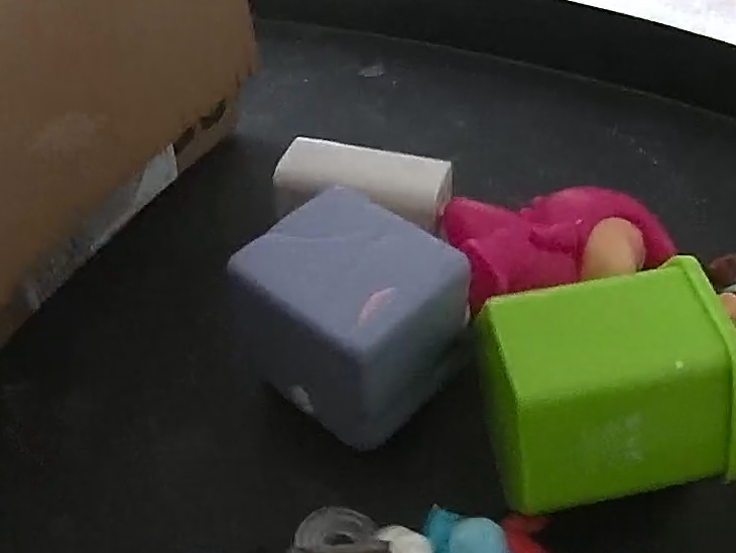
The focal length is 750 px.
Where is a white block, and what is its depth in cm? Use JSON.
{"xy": [410, 185], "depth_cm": 18.7}
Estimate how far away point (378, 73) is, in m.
0.289
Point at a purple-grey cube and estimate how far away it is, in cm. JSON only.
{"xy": [349, 299], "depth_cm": 15.1}
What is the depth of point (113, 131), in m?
0.193
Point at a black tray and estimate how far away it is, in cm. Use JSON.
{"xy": [113, 458], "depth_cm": 17.3}
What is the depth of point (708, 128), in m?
0.269
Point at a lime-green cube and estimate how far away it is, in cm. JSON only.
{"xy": [617, 385], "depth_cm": 13.6}
